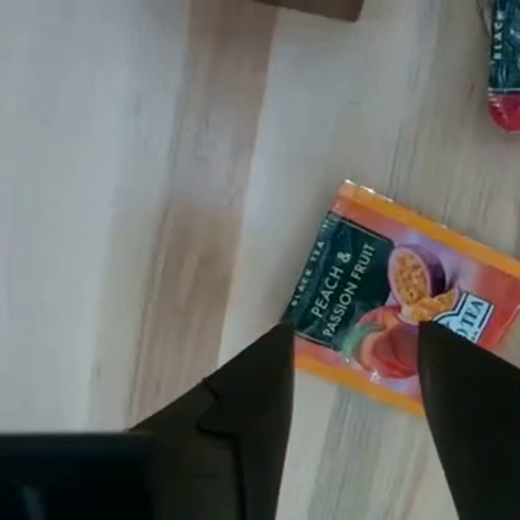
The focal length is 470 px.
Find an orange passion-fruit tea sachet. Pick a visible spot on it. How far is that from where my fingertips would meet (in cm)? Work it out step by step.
Where the fingertips would meet: at (359, 346), depth ≈ 11.0 cm
Orange passion-fruit tea sachet: at (395, 273), depth ≈ 15.8 cm
Forward = object depth − fingertip depth = 15.8 − 11.0 = 4.8 cm
Right of the fingertips ≈ 1.6 cm
Down from the fingertips ≈ -1.6 cm
Straight-line distance = √(forward² + right² + down²) = √(4.8² + 1.6² + (-1.6)²) = 5.3 cm
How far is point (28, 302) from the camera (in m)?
0.16
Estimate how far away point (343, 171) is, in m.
0.16
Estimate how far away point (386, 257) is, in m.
0.16
